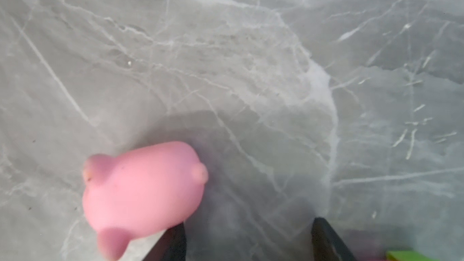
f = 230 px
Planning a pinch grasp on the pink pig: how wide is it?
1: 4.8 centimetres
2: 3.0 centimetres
2: 3.0 centimetres
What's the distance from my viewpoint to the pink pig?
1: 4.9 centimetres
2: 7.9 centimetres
2: 7.9 centimetres
